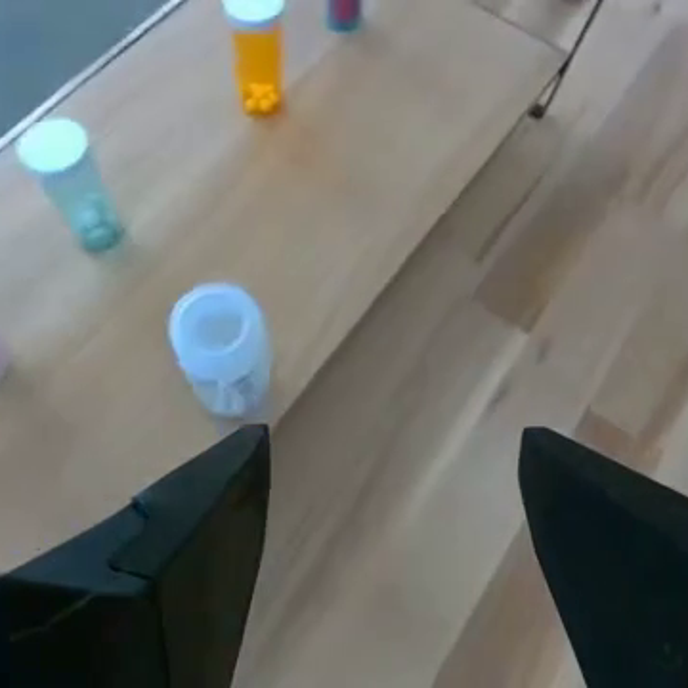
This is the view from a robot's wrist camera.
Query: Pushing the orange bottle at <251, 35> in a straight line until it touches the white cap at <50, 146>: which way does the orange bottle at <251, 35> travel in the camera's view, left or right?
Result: Left
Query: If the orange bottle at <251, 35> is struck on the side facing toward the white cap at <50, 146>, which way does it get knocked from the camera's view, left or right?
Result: Right
